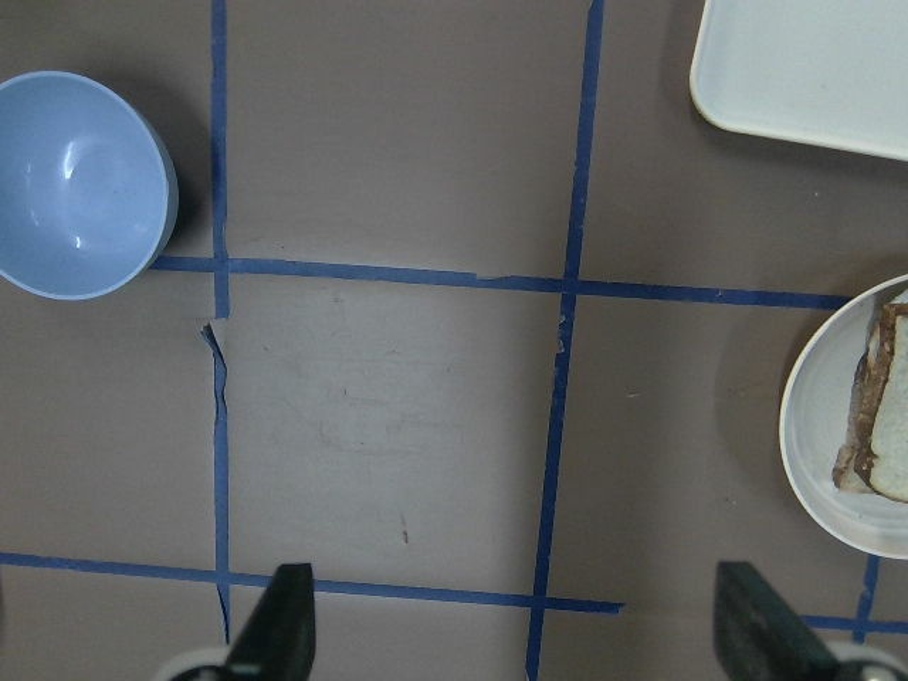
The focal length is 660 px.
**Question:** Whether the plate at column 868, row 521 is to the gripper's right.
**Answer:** yes

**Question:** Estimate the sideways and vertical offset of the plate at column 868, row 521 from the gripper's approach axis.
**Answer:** right by 0.280 m and down by 0.102 m

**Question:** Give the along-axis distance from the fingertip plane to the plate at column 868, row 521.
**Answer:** 0.296 m

